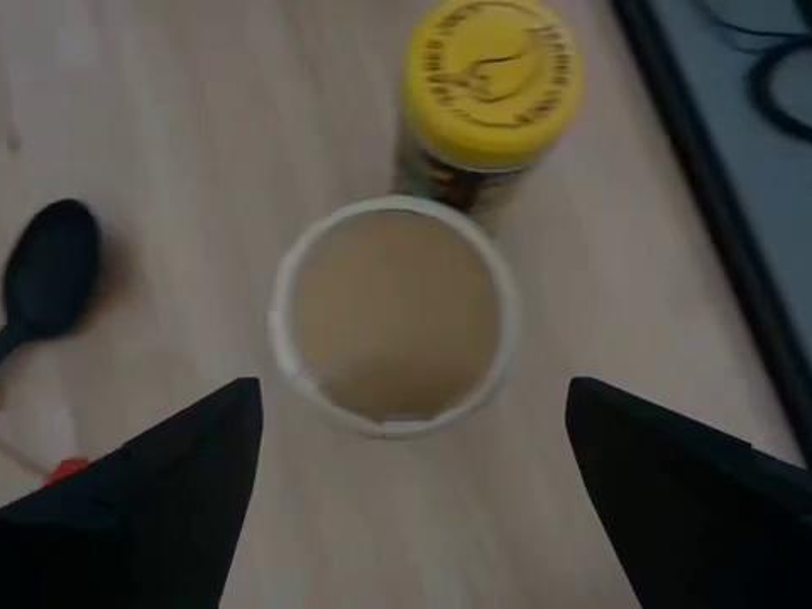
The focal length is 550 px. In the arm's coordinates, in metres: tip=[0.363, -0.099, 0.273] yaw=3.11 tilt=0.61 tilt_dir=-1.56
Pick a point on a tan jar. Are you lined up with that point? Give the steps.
Tan jar: pixel (396, 313)
Spot straight below the gripper: (411, 407)
Gap right in the picture ≈ -0.003 m
Gap up in the picture ≈ 0.024 m
Picture right, in the arm's axes = (cos(yaw), sin(yaw)) = (cos(3.11), sin(3.11)) = (-1.000, 0.032)
Picture up, in the arm's axes = (-sin(yaw), cos(yaw)) = (-0.032, -1.000)
Move = gap right · picture right + gap up · picture up = -0.003 · (-1.000, 0.032) + 0.024 · (-0.032, -1.000) = (0.002, -0.024) m
Target = tip + move = (0.363, -0.099) + (0.002, -0.024) = (0.365, -0.123) m
Distance to move = √(0.002² + (-0.024)²) = 0.024 m
Lined up (within 0.02 m)? 0.024 ≥ 0.02, so no
